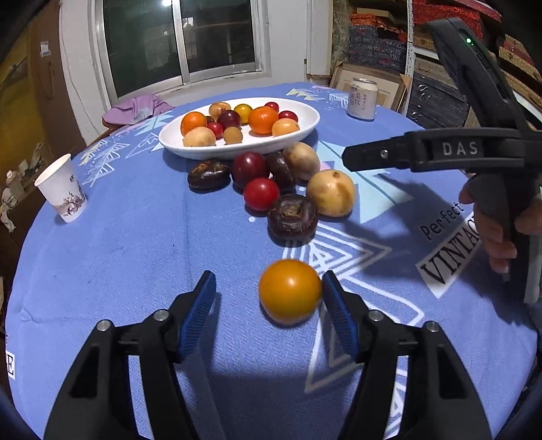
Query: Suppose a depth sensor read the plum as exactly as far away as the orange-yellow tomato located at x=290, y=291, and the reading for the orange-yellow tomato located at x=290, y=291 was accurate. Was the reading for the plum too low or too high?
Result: too low
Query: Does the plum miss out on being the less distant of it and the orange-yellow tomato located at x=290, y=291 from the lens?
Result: yes
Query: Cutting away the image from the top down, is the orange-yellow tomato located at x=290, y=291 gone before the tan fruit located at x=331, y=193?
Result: no
